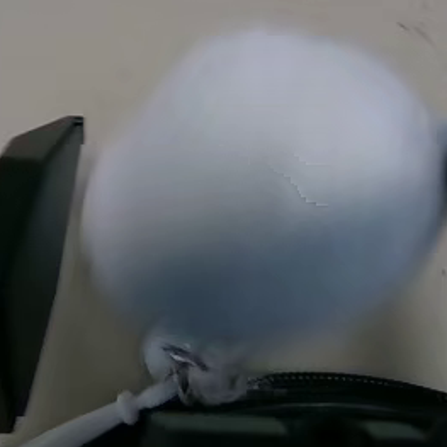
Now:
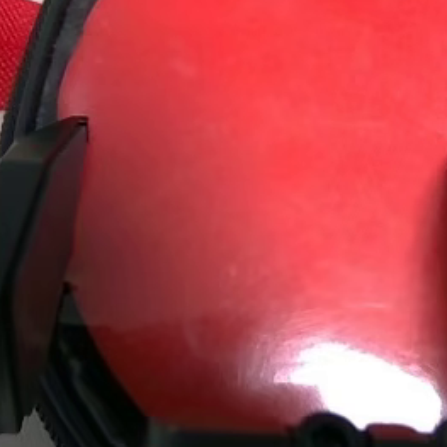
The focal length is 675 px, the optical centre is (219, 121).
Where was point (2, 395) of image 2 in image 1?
on the gripper
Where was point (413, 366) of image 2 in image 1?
out of view
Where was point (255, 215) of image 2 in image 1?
out of view
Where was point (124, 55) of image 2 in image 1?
out of view
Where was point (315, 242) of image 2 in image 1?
out of view
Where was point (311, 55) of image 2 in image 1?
out of view
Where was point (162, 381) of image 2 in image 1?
out of view
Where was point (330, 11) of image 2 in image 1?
out of view
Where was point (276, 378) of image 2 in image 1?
out of view
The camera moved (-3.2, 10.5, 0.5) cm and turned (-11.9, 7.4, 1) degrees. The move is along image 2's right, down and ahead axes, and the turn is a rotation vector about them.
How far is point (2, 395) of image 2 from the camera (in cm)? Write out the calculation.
Match in image 1: it moves with the camera, so can't triangulate
Estimated depth ≈ 8.5 cm
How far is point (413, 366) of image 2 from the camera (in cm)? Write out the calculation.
Match in image 1: out of view, so can't triangulate
Estimated depth ≈ 11.9 cm
